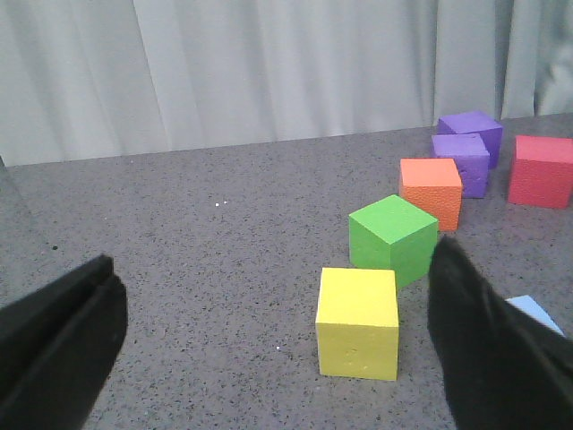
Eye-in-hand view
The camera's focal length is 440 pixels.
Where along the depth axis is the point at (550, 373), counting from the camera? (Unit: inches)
2.6

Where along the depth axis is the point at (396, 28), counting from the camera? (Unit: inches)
25.6

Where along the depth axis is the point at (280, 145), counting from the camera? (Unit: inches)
28.7

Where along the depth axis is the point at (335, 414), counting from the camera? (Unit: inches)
12.9

